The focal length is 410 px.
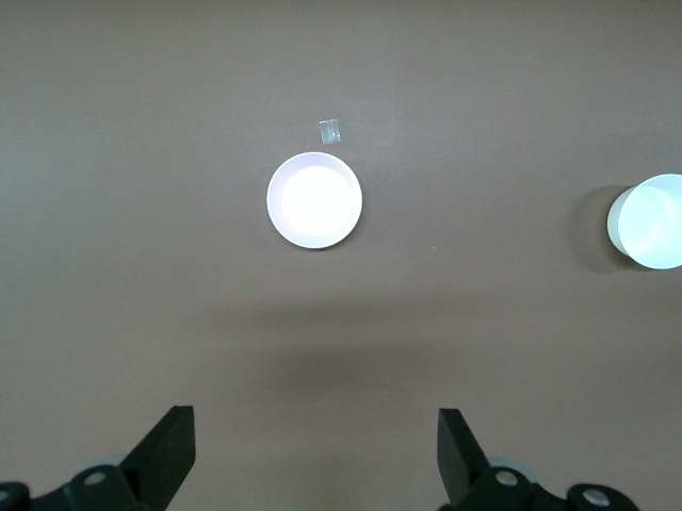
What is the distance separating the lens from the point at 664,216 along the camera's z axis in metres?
0.542

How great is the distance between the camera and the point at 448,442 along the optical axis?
0.133 meters

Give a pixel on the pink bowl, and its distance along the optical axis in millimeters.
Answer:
(313, 200), 554 millimeters

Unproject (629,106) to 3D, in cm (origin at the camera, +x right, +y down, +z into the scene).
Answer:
(37.1, -20.0, 53.2)

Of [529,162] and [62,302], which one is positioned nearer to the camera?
[529,162]

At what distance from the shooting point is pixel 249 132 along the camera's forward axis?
547 millimetres

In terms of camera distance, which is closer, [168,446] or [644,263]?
[168,446]

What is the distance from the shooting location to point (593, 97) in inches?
20.94

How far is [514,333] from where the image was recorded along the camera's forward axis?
57.5 centimetres

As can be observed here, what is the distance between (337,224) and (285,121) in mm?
151

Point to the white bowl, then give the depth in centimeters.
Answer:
[649, 220], 54.3 centimeters

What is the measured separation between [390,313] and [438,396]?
0.461 ft

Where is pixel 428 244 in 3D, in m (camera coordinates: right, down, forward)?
(0.115, -0.021, 0.561)

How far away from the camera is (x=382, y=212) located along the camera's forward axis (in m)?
0.558

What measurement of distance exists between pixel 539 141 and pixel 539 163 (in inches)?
1.14

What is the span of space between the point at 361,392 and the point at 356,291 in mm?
148

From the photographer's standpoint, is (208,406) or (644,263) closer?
(644,263)

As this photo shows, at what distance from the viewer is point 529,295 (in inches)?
22.34

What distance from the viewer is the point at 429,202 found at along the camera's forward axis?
0.554 meters
